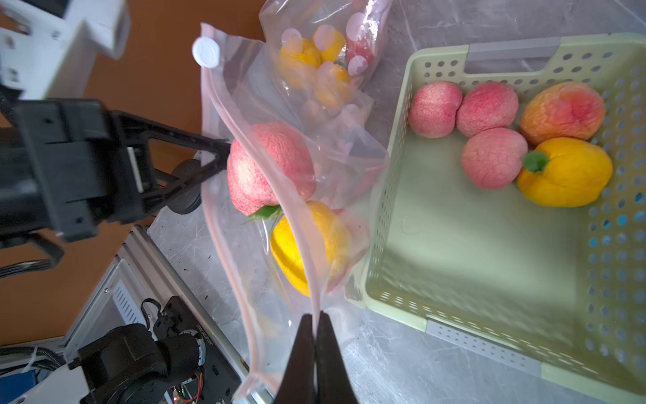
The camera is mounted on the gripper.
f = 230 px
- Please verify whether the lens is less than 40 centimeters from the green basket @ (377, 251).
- yep
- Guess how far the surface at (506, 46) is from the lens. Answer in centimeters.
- Depth: 25.0 centimeters.
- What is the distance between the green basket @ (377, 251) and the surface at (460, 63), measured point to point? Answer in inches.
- Approximately 9.4 inches.
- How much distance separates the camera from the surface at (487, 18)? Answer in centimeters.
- Close to 35.3 centimeters.
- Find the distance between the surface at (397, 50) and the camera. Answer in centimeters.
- 39.6 centimeters from the camera.
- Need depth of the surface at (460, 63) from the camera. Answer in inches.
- 10.9 inches.
